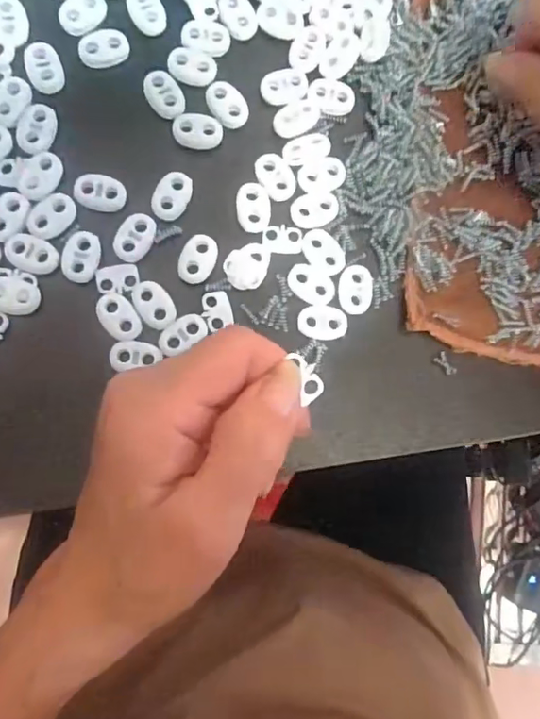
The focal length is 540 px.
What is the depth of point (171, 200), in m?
0.239
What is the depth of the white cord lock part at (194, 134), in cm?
24.6
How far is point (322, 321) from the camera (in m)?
0.242
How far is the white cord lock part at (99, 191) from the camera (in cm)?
23.7
